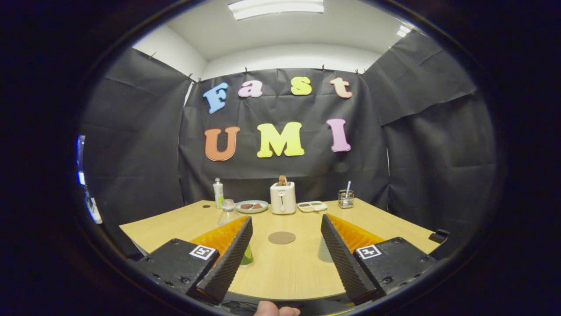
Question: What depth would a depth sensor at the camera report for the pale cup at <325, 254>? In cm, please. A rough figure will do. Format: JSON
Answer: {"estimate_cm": 27}

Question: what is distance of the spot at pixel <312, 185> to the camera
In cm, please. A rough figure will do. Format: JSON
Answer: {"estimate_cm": 97}

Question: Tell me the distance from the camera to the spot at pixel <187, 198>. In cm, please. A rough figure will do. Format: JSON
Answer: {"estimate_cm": 94}

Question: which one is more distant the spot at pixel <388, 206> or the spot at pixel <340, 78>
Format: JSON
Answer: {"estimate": "spot at pixel <340, 78>"}

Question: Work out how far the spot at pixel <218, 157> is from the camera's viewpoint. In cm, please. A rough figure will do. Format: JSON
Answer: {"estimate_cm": 102}

